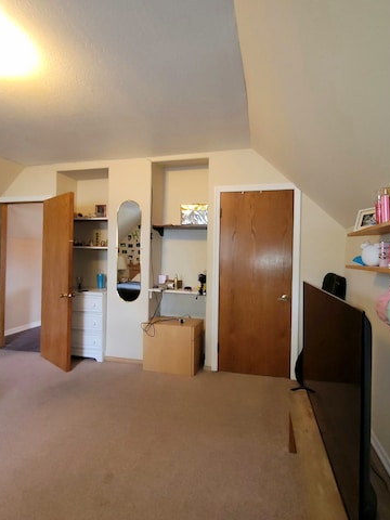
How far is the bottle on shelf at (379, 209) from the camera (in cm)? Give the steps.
Endpoints: (377, 191), (379, 224)
Real size ≈ 17.6 cm
Apparent size = sqrt((379 - 377)^2 + (224 - 191)^2) = 33 px
Focal length ≈ 260 px
Distance = focal length * real size / apparent size = 260 * 17.6 / 33 = 138.7 cm
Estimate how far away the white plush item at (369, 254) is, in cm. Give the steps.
Endpoints: (370, 243), (370, 266)
Real size ≈ 14.6 cm
Apparent size = 266 - 243 = 23 px
Distance = focal length * real size / apparent size = 260 * 14.6 / 23 = 165.0 cm
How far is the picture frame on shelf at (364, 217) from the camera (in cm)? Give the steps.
Endpoints: (374, 208), (353, 230)
Real size ≈ 21.4 cm
Apparent size = sqrt((374 - 353)^2 + (230 - 208)^2) = 30 px
Distance = focal length * real size / apparent size = 260 * 21.4 / 30 = 185.5 cm
